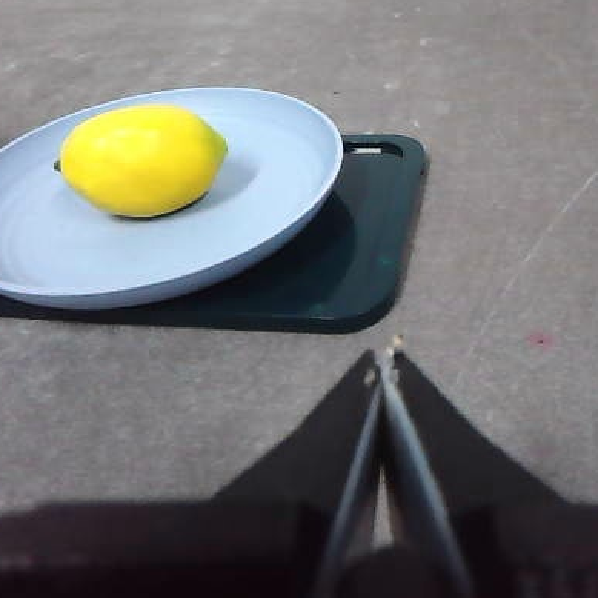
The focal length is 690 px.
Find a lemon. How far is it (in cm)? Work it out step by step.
Position in the image: (146, 159)
Endpoints: (142, 105), (142, 215)
Span in the image = 215 − 105 = 110 px
Real span ≈ 5.5 cm
Distance from the camera = focal length × real span ÷ span in the image = 690 × 5.5 ÷ 110 = 34.5 cm
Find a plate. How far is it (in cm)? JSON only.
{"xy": [17, 229], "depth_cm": 35.7}
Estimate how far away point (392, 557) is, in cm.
9.1
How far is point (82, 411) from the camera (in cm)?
27.2
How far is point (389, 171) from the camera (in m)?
0.387
